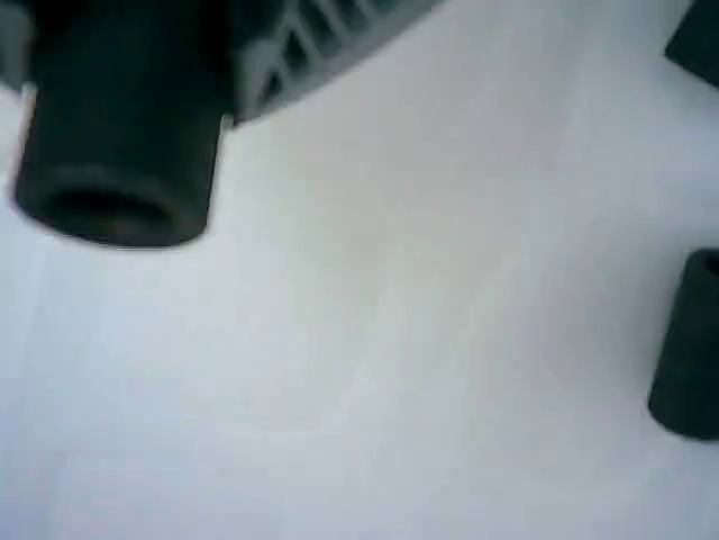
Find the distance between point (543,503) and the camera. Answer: ~20.5 cm.
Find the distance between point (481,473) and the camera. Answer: ~20.8 cm.
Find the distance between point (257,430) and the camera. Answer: ~20.3 cm.
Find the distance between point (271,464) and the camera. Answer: ~19.8 cm.
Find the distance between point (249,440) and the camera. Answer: ~20.1 cm.
